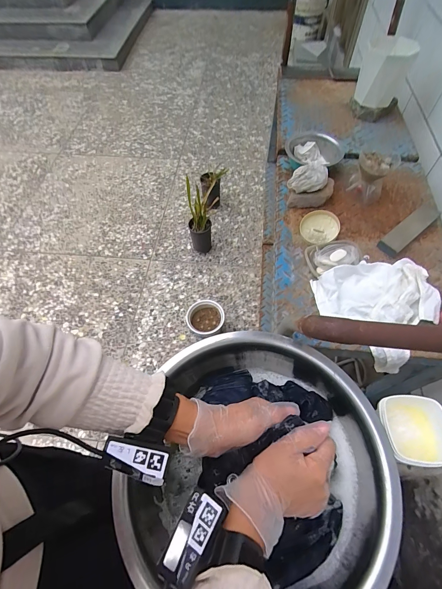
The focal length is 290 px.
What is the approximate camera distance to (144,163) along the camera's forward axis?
2.097 metres

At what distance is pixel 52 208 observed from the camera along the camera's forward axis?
184.7cm

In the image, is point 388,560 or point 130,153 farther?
point 130,153

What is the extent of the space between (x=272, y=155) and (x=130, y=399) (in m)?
1.649

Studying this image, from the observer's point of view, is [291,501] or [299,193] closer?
[291,501]

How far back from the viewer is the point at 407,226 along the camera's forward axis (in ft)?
2.471

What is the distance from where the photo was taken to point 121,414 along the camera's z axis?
0.310 meters

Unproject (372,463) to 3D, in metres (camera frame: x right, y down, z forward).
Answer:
(0.217, 0.241, 0.422)

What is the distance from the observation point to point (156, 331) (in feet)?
4.649

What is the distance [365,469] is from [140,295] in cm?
126.5

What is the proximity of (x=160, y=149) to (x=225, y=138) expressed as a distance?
0.532 metres

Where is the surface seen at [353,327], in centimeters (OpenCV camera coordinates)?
(16.0, 3.9, 35.6)

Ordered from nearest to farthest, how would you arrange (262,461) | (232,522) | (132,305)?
1. (232,522)
2. (262,461)
3. (132,305)

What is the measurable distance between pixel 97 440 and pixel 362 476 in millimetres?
1042

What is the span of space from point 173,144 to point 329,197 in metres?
1.765

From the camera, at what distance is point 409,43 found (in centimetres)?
95.9

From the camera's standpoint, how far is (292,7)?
1.318m

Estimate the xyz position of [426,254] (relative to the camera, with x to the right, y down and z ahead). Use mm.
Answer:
(523, -101, 750)

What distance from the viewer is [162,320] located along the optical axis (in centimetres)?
143.6

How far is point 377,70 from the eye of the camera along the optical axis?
0.968 metres

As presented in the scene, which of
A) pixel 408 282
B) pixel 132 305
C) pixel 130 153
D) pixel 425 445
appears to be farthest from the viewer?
pixel 130 153

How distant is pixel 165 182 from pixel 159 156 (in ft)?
1.075
